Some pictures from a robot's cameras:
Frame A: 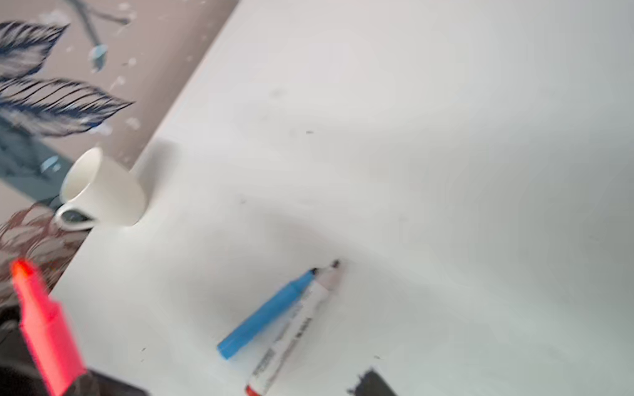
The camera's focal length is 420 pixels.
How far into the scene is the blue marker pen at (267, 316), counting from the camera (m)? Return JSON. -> {"answer_m": 0.398}
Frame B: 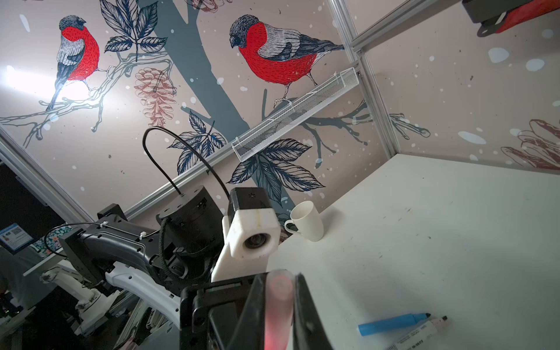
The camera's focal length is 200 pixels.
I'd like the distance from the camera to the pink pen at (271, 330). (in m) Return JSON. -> {"answer_m": 0.079}
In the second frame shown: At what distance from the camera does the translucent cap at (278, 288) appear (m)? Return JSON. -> {"answer_m": 0.081}
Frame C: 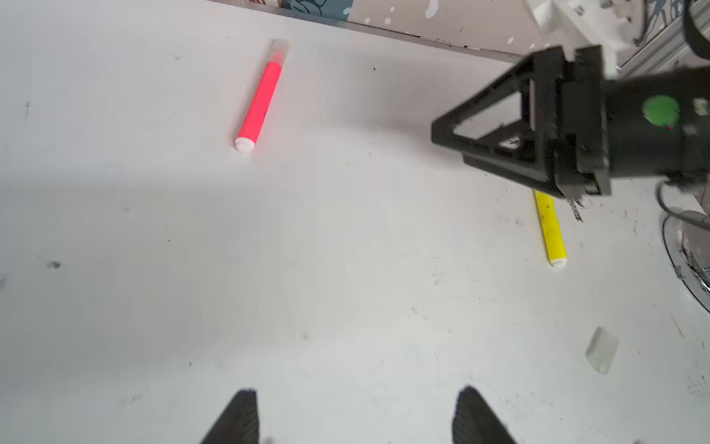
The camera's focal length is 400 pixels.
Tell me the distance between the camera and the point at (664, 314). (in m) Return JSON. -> {"answer_m": 0.448}
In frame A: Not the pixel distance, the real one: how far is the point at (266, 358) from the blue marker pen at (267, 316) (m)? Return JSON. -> {"answer_m": 0.037}
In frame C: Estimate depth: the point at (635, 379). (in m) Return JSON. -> {"answer_m": 0.388}
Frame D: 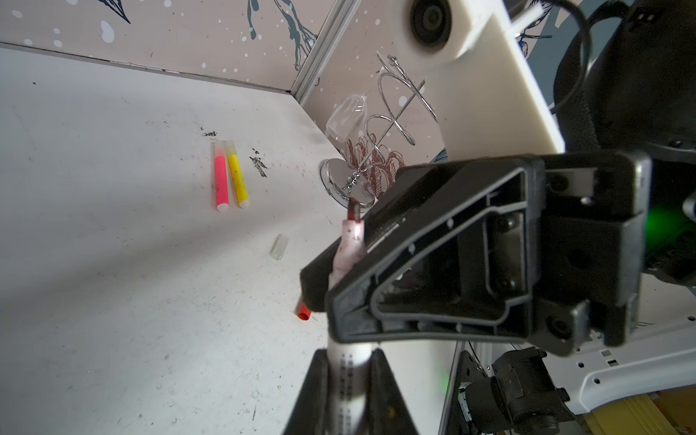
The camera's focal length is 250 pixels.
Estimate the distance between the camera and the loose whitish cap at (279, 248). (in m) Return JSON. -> {"answer_m": 0.375}
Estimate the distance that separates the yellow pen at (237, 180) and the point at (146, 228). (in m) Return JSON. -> {"answer_m": 0.139}
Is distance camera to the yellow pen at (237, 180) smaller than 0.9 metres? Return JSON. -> {"answer": true}
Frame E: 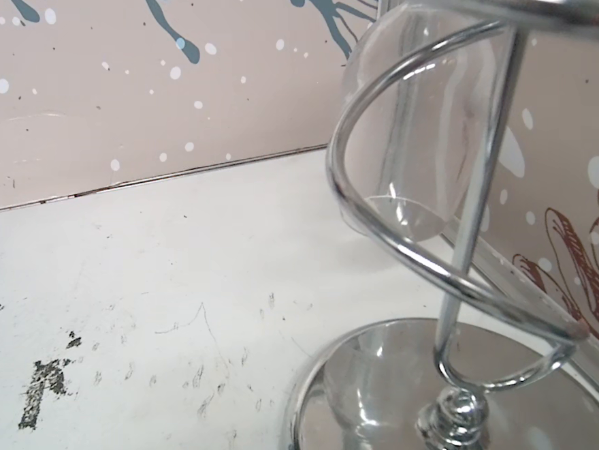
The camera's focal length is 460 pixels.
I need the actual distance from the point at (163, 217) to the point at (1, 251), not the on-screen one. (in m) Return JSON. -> {"answer_m": 0.136}
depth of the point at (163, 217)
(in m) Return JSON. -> {"answer_m": 0.385}
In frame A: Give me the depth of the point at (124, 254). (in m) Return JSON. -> {"answer_m": 0.564}
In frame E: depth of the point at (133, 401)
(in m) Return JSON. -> {"answer_m": 0.232}
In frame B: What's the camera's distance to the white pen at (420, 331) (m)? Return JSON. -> {"answer_m": 0.307}
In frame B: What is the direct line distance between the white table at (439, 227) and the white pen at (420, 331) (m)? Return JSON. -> {"answer_m": 0.225}
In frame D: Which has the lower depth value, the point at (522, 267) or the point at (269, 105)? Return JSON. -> {"answer": "point at (522, 267)"}
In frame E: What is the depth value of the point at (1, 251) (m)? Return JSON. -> {"answer_m": 0.344}
